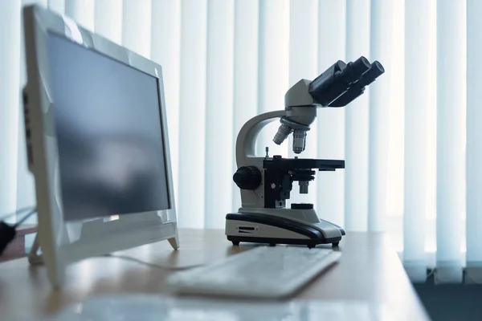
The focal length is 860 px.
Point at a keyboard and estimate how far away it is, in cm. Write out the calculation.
Position in the image: (255, 273)
Edges: (168, 286), (338, 258)
Size in pixels = √((338 − 168)² + (286 − 258)²) = 172 px
Real size ≈ 22.4 cm
Depth = focal length × real size ÷ size in pixels = 860 × 22.4 ÷ 172 = 112.0 cm
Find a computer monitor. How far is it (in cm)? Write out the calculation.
Position in the image: (93, 143)
Edges: (71, 20), (112, 251)
Size in pixels = √((112 − 71)² + (251 − 20)²) = 235 px
Real size ≈ 32.3 cm
Depth = focal length × real size ÷ size in pixels = 860 × 32.3 ÷ 235 = 118.2 cm
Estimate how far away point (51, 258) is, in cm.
105.9
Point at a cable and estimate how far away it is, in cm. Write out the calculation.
Position in the image: (152, 264)
Edges: (101, 255), (202, 265)
Size in pixels = √((202 − 101)² + (265 − 255)²) = 101 px
Real size ≈ 14.9 cm
Depth = focal length × real size ÷ size in pixels = 860 × 14.9 ÷ 101 = 126.9 cm
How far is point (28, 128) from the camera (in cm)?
106.2
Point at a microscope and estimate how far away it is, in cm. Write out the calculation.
Position in the image: (286, 172)
Edges: (255, 241), (339, 61)
Size in pixels = √((339 − 255)² + (241 − 61)²) = 199 px
Real size ≈ 37.6 cm
Depth = focal length × real size ÷ size in pixels = 860 × 37.6 ÷ 199 = 162.5 cm
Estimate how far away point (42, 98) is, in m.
1.062
